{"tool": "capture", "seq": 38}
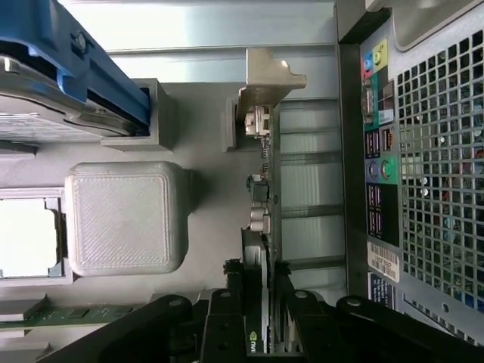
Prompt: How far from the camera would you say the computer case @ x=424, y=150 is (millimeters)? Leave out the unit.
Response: 147

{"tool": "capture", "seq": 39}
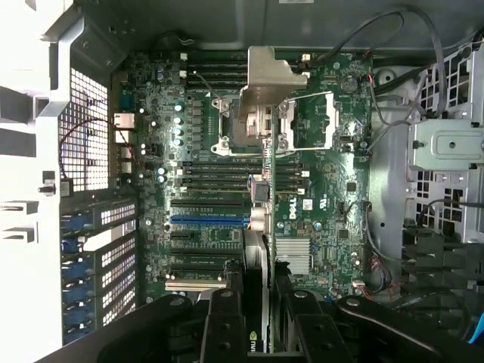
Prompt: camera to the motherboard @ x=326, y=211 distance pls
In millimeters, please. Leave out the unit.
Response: 366

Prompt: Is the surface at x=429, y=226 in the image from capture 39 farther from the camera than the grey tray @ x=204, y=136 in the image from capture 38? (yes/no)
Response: Yes

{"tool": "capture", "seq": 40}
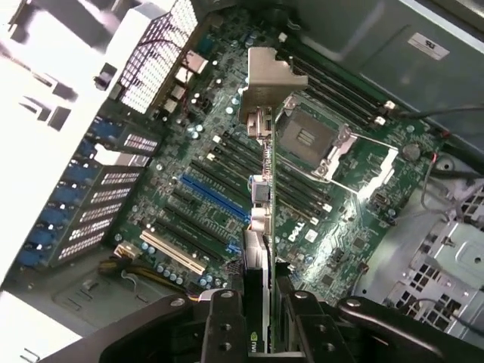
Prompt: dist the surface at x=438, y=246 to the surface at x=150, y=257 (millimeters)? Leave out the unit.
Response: 310

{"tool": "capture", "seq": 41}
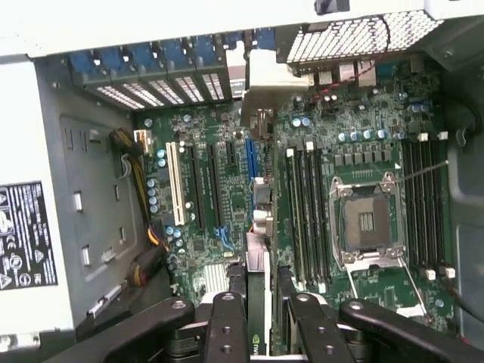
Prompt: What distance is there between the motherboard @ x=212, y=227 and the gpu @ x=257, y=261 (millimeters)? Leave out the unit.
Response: 184

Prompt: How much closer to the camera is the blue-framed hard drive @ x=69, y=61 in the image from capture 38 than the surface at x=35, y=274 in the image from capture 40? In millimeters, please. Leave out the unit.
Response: 170

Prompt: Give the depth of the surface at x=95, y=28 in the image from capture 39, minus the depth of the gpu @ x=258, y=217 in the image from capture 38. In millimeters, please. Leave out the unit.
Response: 97

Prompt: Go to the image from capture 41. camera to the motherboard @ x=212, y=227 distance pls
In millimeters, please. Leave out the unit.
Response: 321

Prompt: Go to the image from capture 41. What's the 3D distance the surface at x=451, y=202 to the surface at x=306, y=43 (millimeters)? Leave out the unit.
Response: 233

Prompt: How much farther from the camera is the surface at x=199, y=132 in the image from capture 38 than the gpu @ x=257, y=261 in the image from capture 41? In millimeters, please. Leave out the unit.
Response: 70

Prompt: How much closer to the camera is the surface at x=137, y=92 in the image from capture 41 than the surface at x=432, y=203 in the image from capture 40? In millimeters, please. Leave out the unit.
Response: 121

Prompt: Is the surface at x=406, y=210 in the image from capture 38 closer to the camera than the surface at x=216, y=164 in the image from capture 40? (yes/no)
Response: Yes

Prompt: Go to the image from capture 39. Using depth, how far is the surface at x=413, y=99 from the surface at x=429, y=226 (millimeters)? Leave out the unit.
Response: 159

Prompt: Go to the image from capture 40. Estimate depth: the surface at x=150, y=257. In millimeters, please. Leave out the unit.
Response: 361

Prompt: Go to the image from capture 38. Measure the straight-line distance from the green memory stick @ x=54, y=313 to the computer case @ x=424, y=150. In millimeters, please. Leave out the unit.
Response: 249

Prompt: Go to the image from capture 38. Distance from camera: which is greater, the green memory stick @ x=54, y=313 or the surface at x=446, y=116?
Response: green memory stick @ x=54, y=313

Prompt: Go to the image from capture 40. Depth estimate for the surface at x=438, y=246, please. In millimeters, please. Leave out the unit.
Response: 276

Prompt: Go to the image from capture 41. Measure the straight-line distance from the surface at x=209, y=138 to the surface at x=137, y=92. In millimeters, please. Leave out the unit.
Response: 93

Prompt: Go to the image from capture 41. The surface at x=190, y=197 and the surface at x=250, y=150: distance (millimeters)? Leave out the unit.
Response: 82

